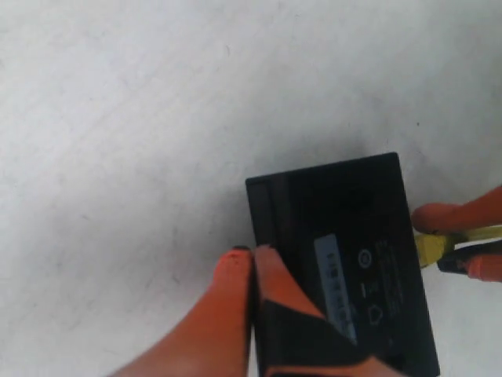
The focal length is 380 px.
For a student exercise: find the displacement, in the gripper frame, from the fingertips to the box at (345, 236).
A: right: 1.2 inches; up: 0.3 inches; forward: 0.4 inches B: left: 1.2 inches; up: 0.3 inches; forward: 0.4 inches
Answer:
A
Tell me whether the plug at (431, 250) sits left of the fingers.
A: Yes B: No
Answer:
B
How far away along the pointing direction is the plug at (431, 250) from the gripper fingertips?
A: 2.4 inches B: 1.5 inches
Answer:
B
